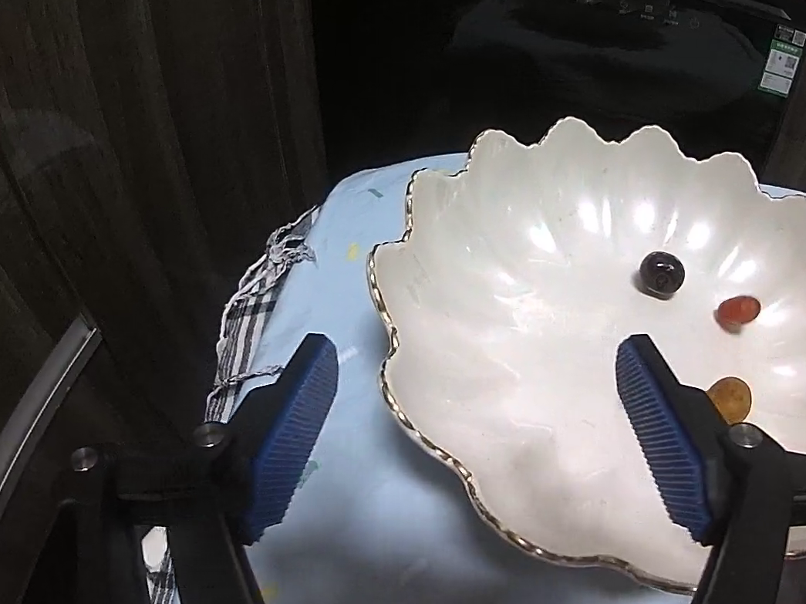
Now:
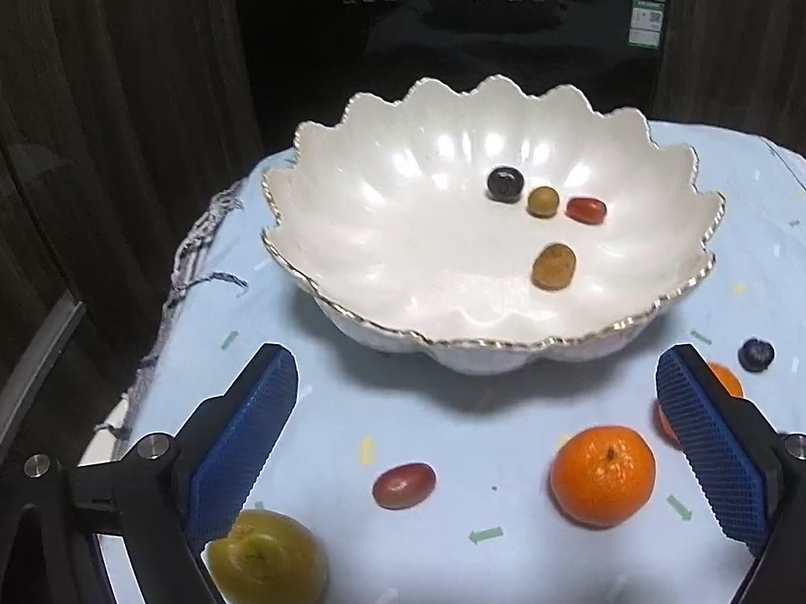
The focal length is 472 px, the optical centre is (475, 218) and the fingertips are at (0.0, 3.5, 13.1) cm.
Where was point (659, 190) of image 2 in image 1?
out of view
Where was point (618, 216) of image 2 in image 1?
[779, 325]
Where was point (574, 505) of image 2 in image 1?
out of view
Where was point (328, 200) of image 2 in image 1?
[447, 281]
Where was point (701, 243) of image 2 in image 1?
out of view
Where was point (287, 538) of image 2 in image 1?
out of view
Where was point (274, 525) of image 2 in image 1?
out of view
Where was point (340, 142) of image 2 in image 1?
[461, 198]
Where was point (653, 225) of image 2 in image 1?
out of view
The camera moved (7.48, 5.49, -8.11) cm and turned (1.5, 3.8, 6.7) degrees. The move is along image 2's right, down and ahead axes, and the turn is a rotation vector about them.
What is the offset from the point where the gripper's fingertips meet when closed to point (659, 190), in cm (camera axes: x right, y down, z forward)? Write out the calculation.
Same point in image 1: out of view, so can't triangulate
Estimated depth ≈ 31.8 cm
Right of the camera ≈ 13.1 cm
Down from the camera ≈ -2.0 cm
From the fingertips = (right, down, depth) - fingertips = (13.1, -2.0, 31.8) - (0.0, 3.5, 13.1) = (13.1, -5.5, 18.7) cm
Would the fingertips close on that exact spot? no
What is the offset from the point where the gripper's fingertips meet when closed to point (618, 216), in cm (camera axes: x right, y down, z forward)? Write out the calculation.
Same point in image 1: (779, 325)
Lens distortion: too large to triangulate
Estimated depth ≈ 33.7 cm
Right of the camera ≈ 10.5 cm
Down from the camera ≈ -0.2 cm
From the fingertips = (right, down, depth) - fingertips = (10.5, -0.2, 33.7) - (0.0, 3.5, 13.1) = (10.5, -3.7, 20.6) cm
Would the fingertips close on that exact spot? no
